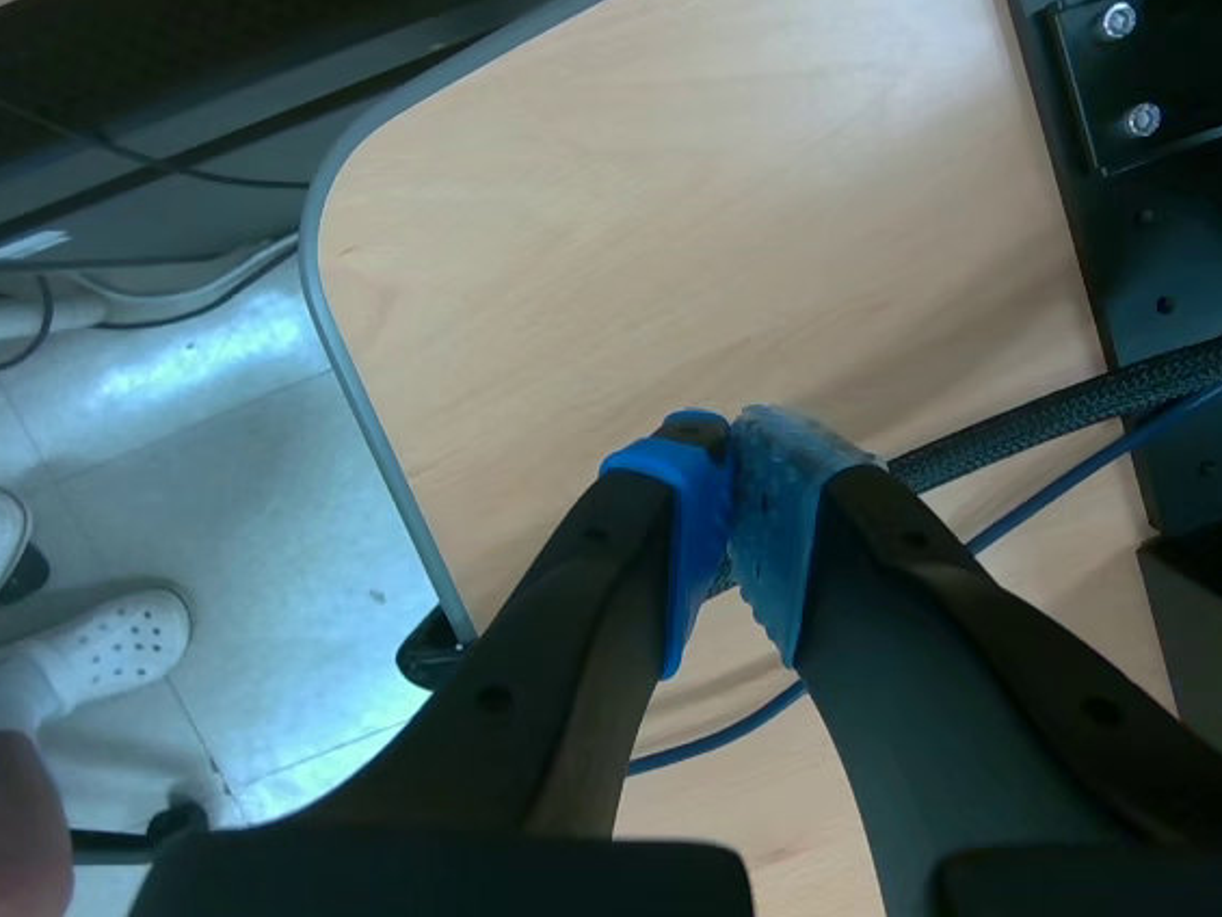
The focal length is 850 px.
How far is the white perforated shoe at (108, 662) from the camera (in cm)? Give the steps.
Actual size ~ 9.8 cm
Endpoints: (89, 612), (120, 693)
Size in the image = sqrt((120 - 89)**2 + (693 - 612)**2) = 87 px
Depth = focal length * actual size / size in the image = 850 * 9.8 / 87 = 95.7 cm
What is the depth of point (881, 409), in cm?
28.5
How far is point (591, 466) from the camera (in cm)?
28.3
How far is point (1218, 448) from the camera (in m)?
0.28
